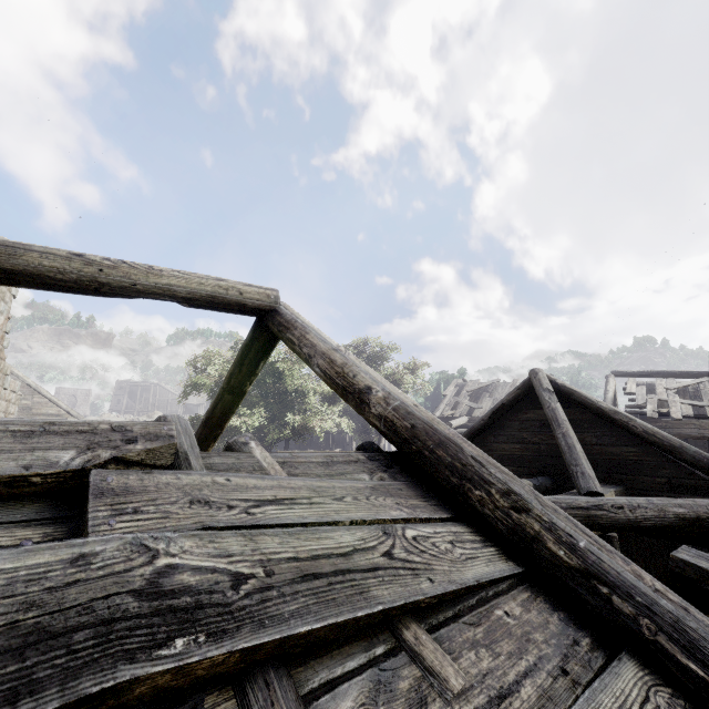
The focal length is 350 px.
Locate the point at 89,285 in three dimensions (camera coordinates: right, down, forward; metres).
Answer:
(-2.81, -0.73, 3.75)

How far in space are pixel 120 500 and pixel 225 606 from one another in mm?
611

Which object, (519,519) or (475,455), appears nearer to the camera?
(519,519)

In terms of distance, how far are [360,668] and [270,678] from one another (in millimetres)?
329

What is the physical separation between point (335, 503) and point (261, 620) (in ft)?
2.86

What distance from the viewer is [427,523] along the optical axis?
82.3 inches

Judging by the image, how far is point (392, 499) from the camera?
7.39 feet

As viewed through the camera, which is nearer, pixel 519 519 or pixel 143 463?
pixel 143 463

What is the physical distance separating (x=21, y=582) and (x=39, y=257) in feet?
12.5

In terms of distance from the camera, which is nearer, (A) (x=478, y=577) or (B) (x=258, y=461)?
(A) (x=478, y=577)

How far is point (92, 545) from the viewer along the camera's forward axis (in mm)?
1027

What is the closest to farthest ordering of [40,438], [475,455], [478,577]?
[40,438] < [478,577] < [475,455]

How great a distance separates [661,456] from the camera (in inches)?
342

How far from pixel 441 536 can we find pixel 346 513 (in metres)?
0.60

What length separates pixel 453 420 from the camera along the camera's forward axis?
779 inches

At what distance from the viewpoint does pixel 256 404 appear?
2331 cm

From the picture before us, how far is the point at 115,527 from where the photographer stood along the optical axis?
1197 millimetres

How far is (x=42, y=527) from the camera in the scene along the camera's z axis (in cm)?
128

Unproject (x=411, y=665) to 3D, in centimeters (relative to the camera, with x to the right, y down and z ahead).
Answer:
(20, 111, 127)

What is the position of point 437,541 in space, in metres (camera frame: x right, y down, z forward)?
(0.45, 1.01, 1.92)

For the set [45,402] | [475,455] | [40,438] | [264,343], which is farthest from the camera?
[45,402]

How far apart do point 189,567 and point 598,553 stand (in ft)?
6.74

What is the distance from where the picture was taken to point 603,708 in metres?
1.31
